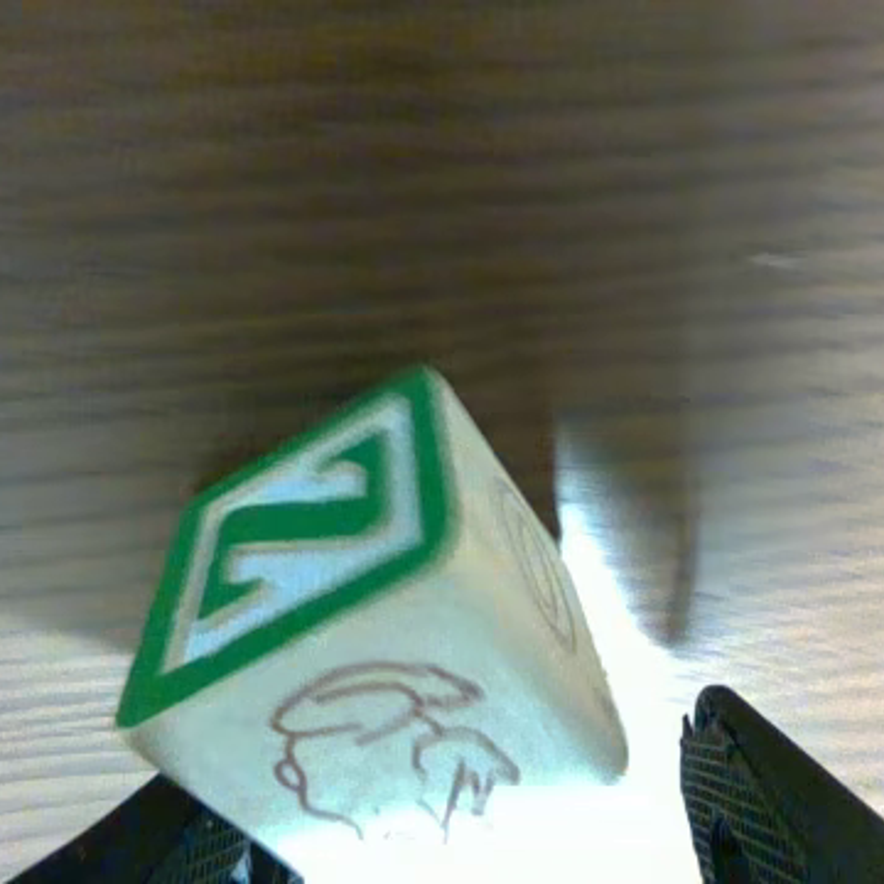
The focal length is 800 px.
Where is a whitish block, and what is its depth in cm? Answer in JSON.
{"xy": [364, 691], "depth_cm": 6.1}
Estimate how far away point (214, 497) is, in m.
0.076
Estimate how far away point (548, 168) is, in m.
0.069
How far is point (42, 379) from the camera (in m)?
0.071
